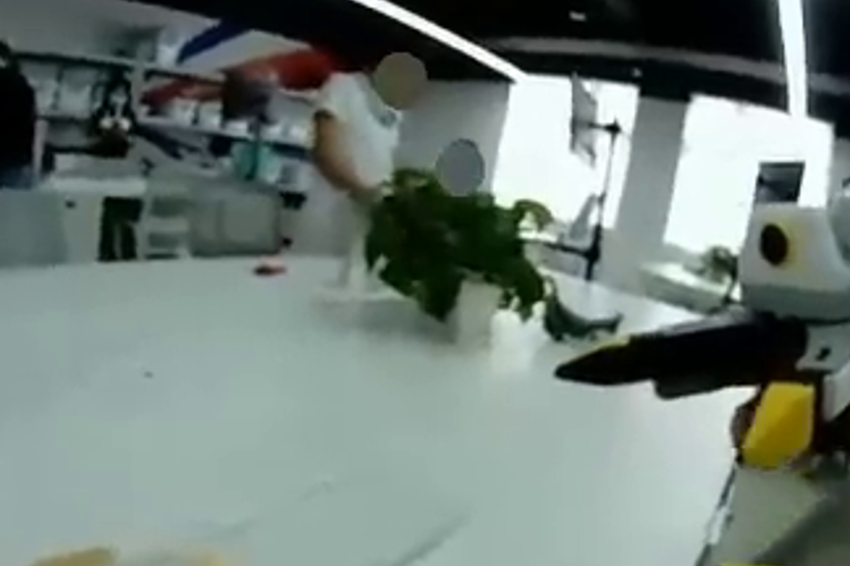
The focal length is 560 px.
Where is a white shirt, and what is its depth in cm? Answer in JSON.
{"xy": [326, 229], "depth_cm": 182.3}
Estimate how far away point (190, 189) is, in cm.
289.7
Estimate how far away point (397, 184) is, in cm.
101.5
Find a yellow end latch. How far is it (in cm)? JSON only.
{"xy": [783, 425], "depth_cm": 18.5}
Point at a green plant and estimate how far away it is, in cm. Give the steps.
Position in the image: (431, 237)
Edge pixels: (372, 228), (541, 276)
Span in the image = √((541 - 372)² + (276 - 228)²) = 176 px
Actual span ≈ 30.9 cm
Distance = focal length × actual span / span in the image = 560 × 30.9 / 176 = 98.3 cm
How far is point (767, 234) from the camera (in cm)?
25.9
